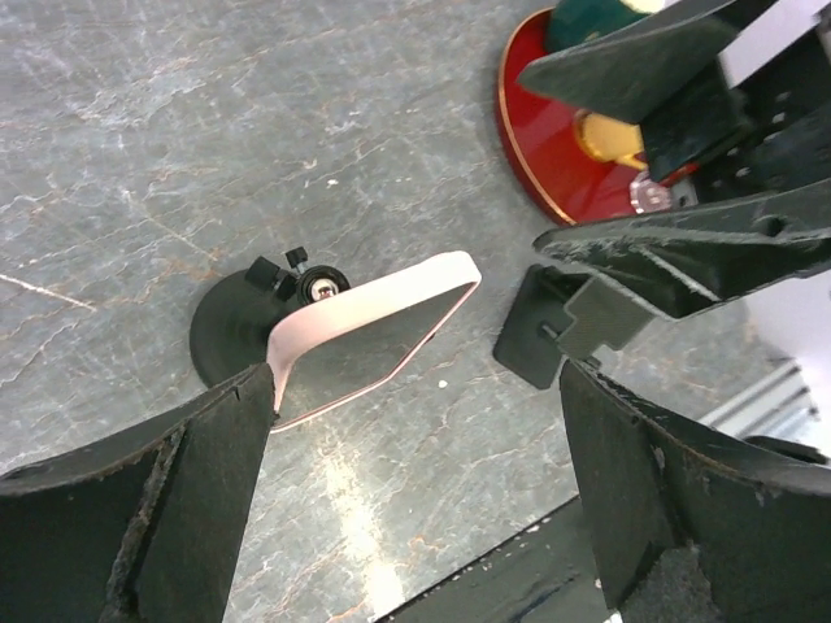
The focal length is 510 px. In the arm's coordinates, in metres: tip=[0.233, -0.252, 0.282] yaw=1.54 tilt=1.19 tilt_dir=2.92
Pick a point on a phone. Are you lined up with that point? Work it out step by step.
Phone: pixel (369, 331)
Spot straight below the gripper: (328, 405)
Gap right in the image: about -0.009 m (measured parallel to the ground, though from here the point appears right of the landing spot)
Gap up in the image: about 0.017 m
Image right, in the arm's axes = (cos(yaw), sin(yaw)) = (cos(1.54), sin(1.54)) = (0.031, 1.000)
Image up, in the arm's axes = (-sin(yaw), cos(yaw)) = (-1.000, 0.031)
Move = gap right * image right + gap up * image up = -0.009 * (0.031, 1.000) + 0.017 * (-1.000, 0.031) = (-0.017, -0.008) m
Target = tip + move = (0.233, -0.252) + (-0.017, -0.008) = (0.216, -0.260) m
Length of the move = sqrt((-0.017)^2 + (-0.008)^2) = 0.019 m
Lined up (within 0.02 m)? 0.019 < 0.02, so yes
